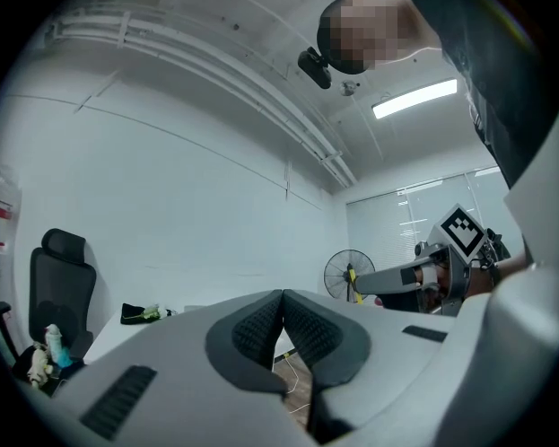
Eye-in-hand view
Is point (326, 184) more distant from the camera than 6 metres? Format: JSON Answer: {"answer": false}
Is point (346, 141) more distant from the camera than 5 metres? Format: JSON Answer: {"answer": false}
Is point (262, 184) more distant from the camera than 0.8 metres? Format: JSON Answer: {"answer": true}
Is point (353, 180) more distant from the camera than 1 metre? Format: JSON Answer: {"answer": true}
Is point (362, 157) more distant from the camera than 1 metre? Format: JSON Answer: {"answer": true}
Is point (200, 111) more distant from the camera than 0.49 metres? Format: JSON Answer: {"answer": true}
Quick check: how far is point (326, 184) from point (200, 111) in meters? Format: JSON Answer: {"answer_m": 2.38}
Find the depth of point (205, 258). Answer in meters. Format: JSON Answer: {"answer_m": 0.96}
